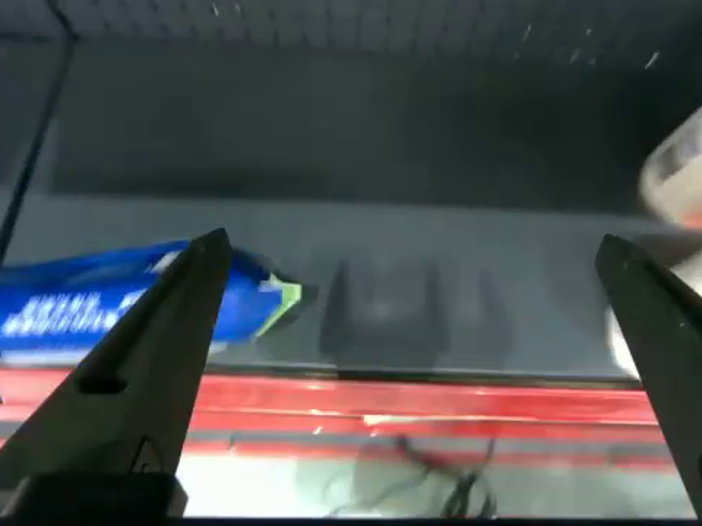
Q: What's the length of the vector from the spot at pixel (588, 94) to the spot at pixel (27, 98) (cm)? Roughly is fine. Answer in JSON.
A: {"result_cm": 46}
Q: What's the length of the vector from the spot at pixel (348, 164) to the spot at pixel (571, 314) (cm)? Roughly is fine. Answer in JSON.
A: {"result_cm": 20}
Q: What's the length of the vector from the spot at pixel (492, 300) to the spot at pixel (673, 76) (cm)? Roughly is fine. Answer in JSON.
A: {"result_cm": 27}
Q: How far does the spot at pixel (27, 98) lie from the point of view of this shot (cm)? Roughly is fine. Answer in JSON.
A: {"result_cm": 40}
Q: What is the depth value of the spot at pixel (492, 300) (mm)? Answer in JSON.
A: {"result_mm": 343}
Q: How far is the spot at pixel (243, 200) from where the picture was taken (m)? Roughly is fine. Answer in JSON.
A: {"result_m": 0.37}
